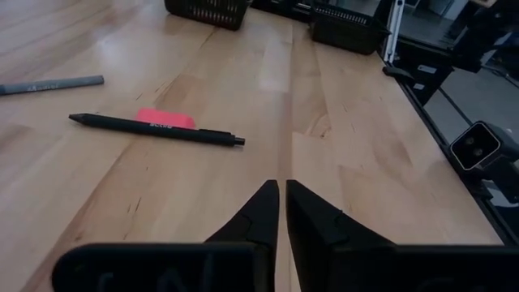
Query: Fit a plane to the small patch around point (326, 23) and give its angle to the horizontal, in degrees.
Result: Approx. 89 degrees
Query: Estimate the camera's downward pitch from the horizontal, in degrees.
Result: Approx. 40 degrees
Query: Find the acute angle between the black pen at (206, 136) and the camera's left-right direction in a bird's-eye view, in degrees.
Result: Approx. 2 degrees
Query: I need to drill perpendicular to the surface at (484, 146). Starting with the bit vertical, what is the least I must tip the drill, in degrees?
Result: Approx. 85 degrees
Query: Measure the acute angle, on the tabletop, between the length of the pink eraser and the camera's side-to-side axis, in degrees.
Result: Approx. 1 degree
